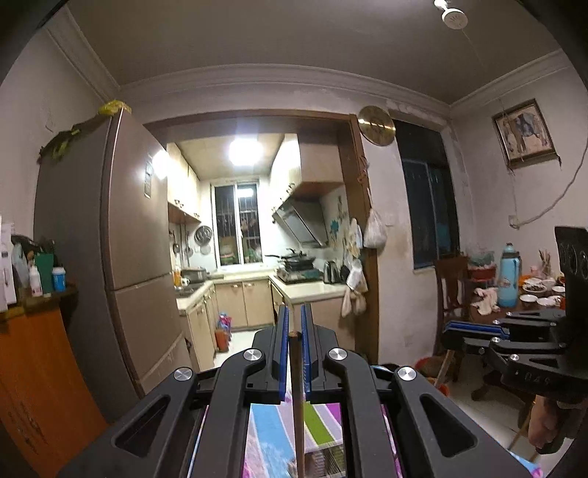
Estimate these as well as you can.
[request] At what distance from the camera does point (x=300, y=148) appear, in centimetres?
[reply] 169.1 centimetres
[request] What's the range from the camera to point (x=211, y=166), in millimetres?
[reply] 2845 millimetres
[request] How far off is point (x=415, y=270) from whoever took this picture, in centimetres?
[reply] 162.7 centimetres
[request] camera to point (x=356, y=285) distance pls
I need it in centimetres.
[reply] 157.3 centimetres
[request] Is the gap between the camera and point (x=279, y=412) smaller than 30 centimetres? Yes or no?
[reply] no
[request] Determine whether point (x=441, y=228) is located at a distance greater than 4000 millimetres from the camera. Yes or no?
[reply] no
